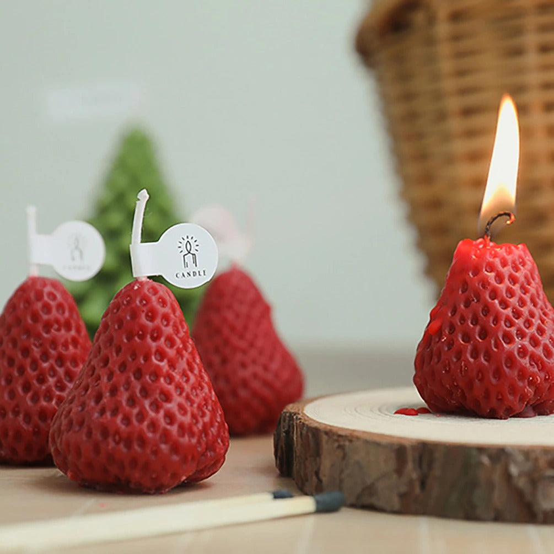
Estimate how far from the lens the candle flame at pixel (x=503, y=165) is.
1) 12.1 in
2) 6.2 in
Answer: 1
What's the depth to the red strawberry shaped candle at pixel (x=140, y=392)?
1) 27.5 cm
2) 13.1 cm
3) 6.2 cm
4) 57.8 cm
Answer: 1
